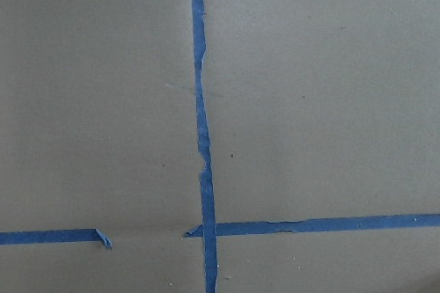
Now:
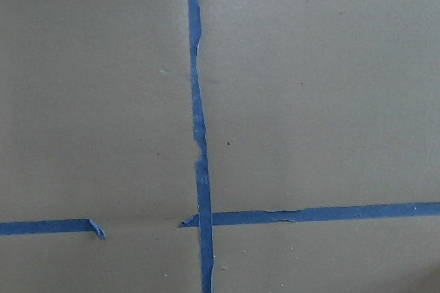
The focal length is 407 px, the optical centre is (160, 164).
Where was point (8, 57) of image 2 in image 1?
[17, 71]
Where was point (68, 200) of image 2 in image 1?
[75, 210]
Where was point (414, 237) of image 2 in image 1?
[415, 247]
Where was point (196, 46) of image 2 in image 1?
[201, 60]
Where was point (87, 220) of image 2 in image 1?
[94, 230]
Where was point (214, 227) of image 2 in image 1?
[218, 237]
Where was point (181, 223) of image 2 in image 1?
[186, 234]
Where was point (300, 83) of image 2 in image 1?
[302, 96]
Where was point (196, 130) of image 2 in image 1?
[201, 142]
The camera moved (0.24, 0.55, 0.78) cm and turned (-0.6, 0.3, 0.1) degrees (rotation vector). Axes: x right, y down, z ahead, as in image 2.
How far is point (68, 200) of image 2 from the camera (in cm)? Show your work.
In image 1: (75, 210)
Lens distortion: small
With the camera's turn undone = (75, 210) rotated by (0.6, -0.3, -0.1) degrees = (73, 206)
Disparity in y = 206 - 200 = 6 px, too small to triangulate
Depth by eye ≈ 32.0 cm
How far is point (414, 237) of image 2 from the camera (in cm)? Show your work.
In image 1: (415, 247)
Lens distortion: small
With the camera's turn undone = (415, 247) rotated by (0.6, -0.3, -0.1) degrees = (412, 242)
Disparity in y = 242 - 237 = 5 px, too small to triangulate
Depth by eye ≈ 30.0 cm
